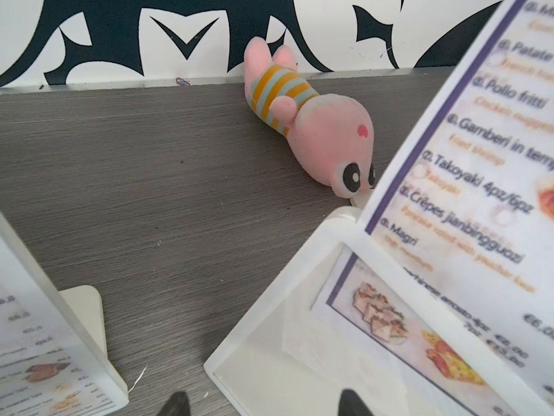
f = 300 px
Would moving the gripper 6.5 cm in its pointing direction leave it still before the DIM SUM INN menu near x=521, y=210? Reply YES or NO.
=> NO
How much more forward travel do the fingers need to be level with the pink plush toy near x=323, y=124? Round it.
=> 28 cm
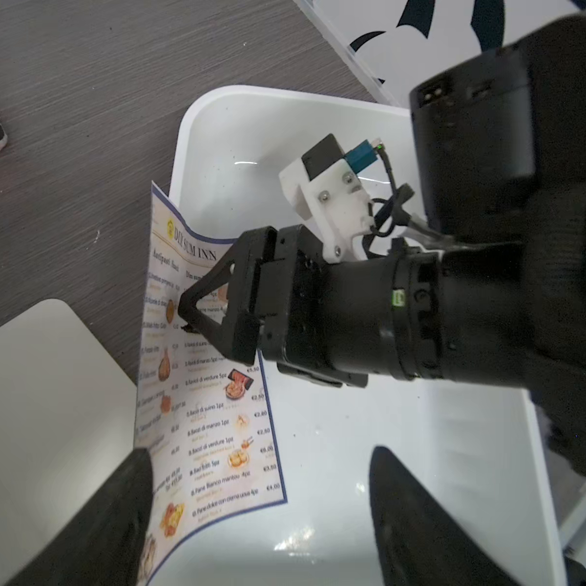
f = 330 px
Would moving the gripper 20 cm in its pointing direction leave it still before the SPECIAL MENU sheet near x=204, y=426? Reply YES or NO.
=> NO
